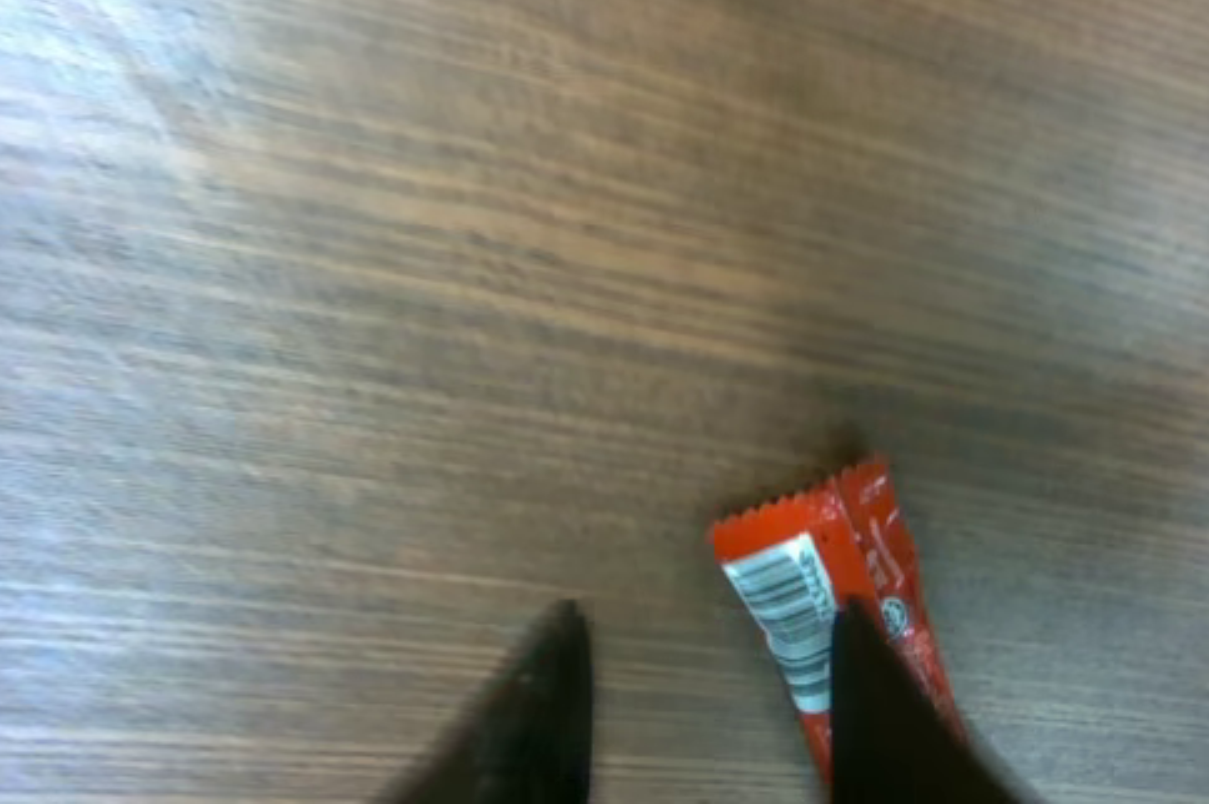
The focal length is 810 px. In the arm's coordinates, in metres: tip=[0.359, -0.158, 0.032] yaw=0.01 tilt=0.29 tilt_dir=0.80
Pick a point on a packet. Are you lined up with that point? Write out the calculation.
Packet: at (818, 550)
Where the gripper would land: (655, 489)
Gap right in the picture: about 0.027 m
Gap up in the picture: about -0.009 m
Picture right, in the arm's axes = (cos(yaw), sin(yaw)) = (cos(0.01), sin(0.01)) = (1.000, 0.010)
Picture up, in the arm's axes = (-sin(yaw), cos(yaw)) = (-0.010, 1.000)
Move = gap right * picture right + gap up * picture up = 0.027 * (1.000, 0.010) + (-0.009) * (-0.010, 1.000) = (0.027, -0.009) m
Goal = tip + move = (0.359, -0.158) + (0.027, -0.009) = (0.386, -0.167) m
Distance to move = sqrt(0.027^2 + (-0.009)^2) = 0.028 m
Lined up (within 0.02 m)? 0.028 >= 0.02, so no
